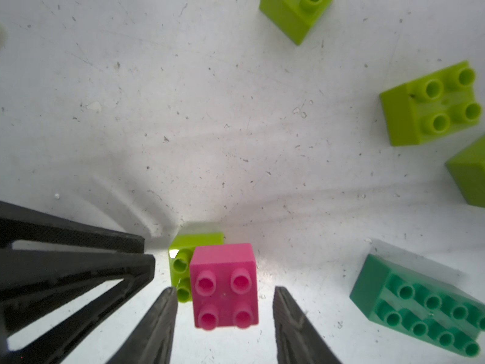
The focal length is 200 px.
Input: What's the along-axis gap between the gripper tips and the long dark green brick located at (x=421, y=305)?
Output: 10 mm
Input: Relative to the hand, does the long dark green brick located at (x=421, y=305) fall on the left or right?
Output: right
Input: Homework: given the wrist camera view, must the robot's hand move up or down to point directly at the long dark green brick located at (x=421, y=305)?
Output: down
